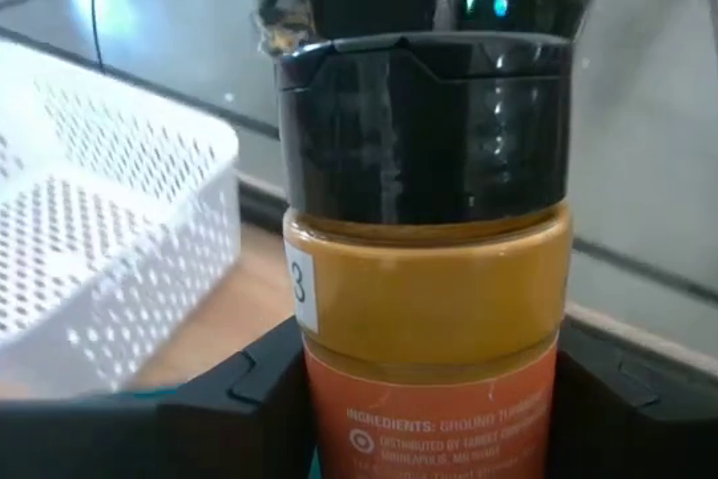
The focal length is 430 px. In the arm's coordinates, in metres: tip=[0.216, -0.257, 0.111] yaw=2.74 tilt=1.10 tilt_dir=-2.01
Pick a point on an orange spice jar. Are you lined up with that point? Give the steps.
Orange spice jar: pixel (430, 346)
Going straight down, the gripper lands at: (428, 315)
Offset right in the image ~ -0.007 m
Offset up in the image ~ -0.029 m
Image right, in the arm's axes = (cos(yaw), sin(yaw)) = (cos(2.74), sin(2.74)) = (-0.920, 0.391)
Image up, in the arm's axes = (-sin(yaw), cos(yaw)) = (-0.391, -0.920)
Move = offset right * image right + offset up * image up = -0.007 * (-0.920, 0.391) + (-0.029) * (-0.391, -0.920) = (0.018, 0.024) m
Goal = tip + move = (0.216, -0.257) + (0.018, 0.024) = (0.234, -0.233) m
Distance to move = sqrt(0.018**2 + 0.024**2) = 0.030 m
Lined up (within 0.02 m)? 0.030 >= 0.02, so no
